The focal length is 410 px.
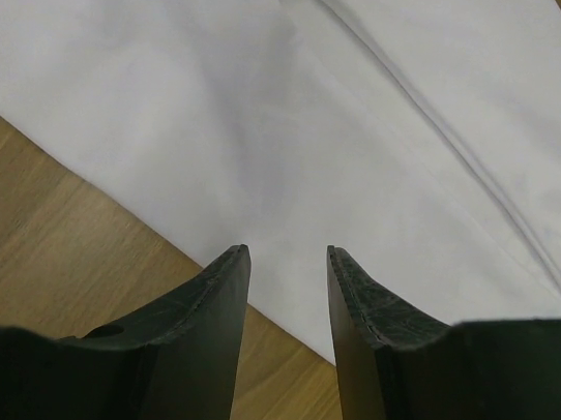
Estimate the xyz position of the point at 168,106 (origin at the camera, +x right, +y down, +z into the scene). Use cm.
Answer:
(-5.0, -4.7, 18.4)

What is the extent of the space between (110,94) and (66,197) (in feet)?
0.162

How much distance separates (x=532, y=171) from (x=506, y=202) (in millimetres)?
24

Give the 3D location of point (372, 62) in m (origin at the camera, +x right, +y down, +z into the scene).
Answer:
(0.045, -0.073, 0.197)

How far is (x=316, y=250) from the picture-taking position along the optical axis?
0.213 meters

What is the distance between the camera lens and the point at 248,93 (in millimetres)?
189

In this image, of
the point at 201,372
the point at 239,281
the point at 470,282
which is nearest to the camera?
the point at 201,372

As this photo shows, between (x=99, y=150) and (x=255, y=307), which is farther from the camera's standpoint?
(x=255, y=307)

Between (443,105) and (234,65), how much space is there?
11.0 centimetres

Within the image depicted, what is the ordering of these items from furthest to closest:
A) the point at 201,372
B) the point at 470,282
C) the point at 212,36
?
the point at 470,282 → the point at 212,36 → the point at 201,372

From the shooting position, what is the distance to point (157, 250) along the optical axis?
198 millimetres

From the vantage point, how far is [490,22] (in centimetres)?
20.4

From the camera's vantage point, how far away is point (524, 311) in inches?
9.90

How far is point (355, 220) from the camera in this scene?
0.214 meters

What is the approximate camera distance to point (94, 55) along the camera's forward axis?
0.174 m

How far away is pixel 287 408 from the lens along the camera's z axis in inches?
9.11

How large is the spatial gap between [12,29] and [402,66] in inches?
6.75

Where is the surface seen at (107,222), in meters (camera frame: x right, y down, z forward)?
(-0.080, 0.006, 0.190)

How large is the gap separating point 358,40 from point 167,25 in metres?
0.088

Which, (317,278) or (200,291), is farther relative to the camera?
(317,278)

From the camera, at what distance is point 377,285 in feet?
0.339

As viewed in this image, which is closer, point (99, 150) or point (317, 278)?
point (99, 150)
